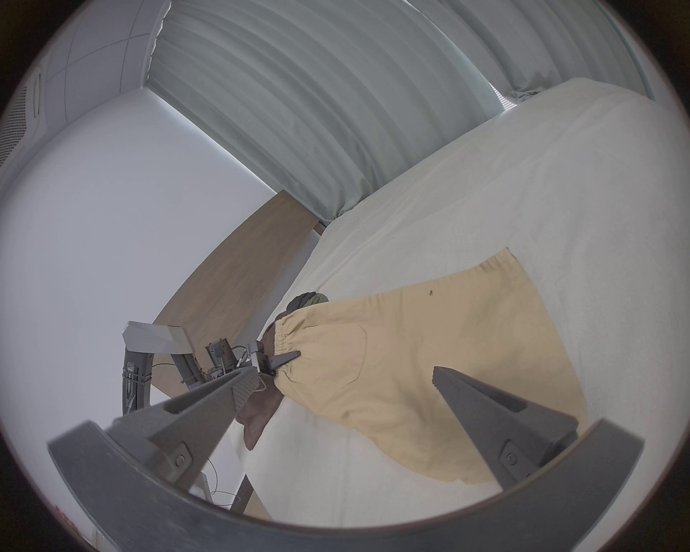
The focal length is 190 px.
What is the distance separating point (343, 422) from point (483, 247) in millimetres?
361

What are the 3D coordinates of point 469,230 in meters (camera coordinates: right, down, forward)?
(0.252, -0.093, 0.324)

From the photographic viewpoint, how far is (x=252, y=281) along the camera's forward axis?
3.337ft

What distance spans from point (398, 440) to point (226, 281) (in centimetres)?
104.8

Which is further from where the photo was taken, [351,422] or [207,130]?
[207,130]

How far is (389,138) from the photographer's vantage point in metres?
0.913

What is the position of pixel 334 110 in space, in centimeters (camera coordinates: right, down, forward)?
(-5.7, -98.0, 87.6)

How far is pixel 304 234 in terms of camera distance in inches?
53.79

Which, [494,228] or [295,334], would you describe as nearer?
[494,228]

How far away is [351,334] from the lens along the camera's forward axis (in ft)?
1.102

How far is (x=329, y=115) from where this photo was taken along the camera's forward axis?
0.903 m

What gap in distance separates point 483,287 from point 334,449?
13.08 inches

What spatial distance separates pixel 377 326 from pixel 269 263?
97.9cm

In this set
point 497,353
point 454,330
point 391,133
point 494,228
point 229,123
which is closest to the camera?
point 497,353

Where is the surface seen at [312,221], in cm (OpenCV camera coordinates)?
(-24.9, -44.0, 144.7)

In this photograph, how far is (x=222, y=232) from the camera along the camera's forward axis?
1038mm

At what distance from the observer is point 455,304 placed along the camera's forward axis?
239mm

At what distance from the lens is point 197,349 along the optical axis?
2.355 feet

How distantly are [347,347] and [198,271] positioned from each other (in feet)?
3.138

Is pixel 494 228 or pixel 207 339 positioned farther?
pixel 207 339

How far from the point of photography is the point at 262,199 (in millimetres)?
1296

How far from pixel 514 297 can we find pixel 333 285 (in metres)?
0.526

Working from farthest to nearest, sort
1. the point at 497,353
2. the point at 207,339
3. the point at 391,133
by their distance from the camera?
the point at 391,133, the point at 207,339, the point at 497,353
